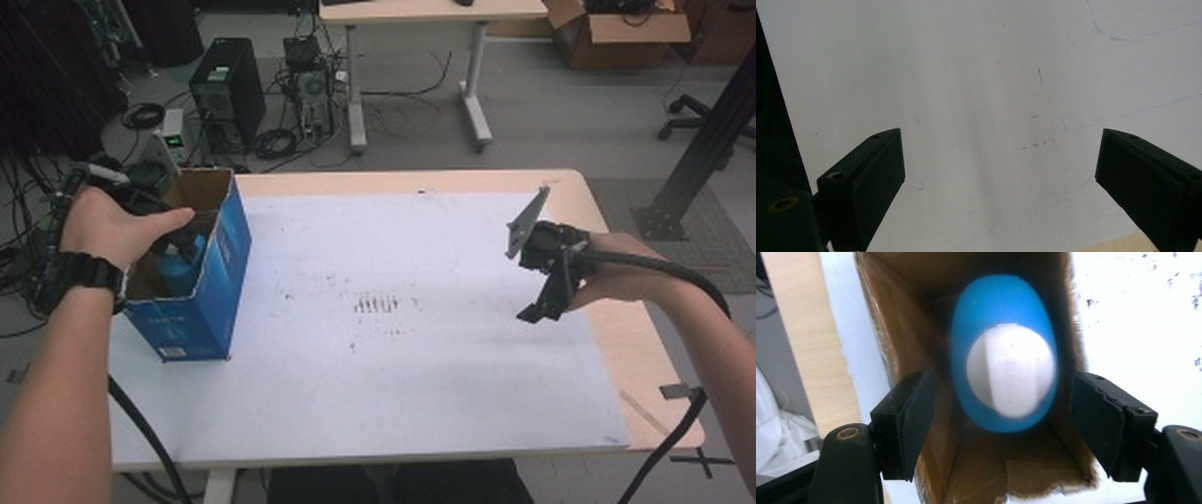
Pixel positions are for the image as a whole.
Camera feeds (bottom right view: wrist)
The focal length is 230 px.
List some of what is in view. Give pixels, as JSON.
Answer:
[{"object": "blue bottle", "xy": [1003, 351]}]

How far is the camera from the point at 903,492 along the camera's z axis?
30.8cm

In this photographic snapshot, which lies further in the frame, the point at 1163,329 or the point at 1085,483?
the point at 1163,329

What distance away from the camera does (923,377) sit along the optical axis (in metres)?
0.095

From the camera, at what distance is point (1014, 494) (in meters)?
0.128

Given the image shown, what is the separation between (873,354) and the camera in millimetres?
289

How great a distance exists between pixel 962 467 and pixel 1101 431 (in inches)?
4.72

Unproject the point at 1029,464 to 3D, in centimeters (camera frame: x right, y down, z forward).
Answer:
(3.2, 5.6, 14.8)

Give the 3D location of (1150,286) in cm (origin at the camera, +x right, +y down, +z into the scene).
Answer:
(19.4, -10.4, 25.5)

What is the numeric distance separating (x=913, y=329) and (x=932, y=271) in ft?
0.155

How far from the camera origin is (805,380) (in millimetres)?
316

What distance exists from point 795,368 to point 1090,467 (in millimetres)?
1250

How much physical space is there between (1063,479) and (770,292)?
133.7 cm

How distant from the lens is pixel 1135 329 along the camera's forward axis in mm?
262

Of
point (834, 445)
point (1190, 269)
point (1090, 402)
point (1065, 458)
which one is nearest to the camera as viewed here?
point (834, 445)

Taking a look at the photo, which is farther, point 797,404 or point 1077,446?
point 797,404

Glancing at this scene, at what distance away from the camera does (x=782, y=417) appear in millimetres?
1012

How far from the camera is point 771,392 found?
40.21 inches
